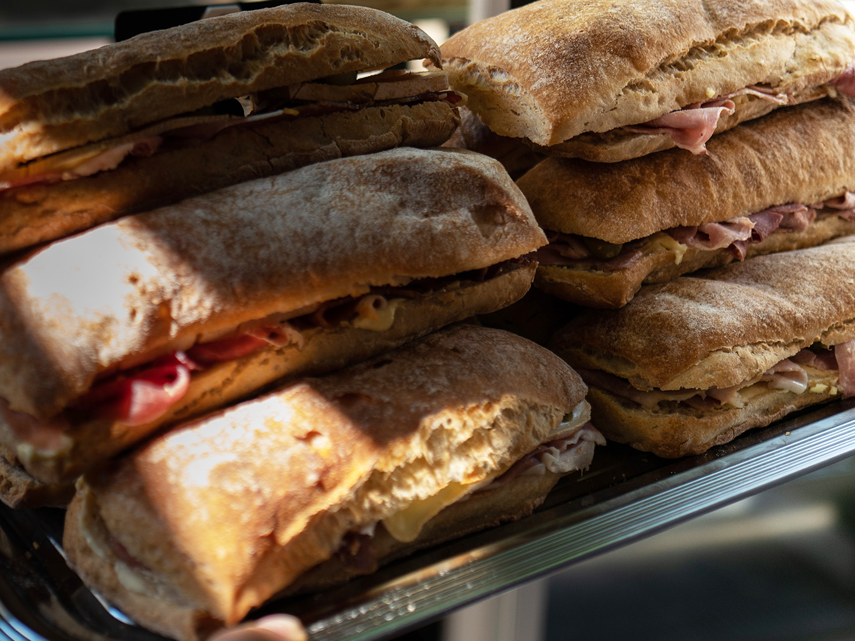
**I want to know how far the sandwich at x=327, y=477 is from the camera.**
around 45 centimetres

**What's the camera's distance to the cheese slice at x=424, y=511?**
around 47 centimetres

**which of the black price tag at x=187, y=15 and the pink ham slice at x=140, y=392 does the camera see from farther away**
the black price tag

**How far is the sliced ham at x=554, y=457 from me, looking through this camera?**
around 50 centimetres

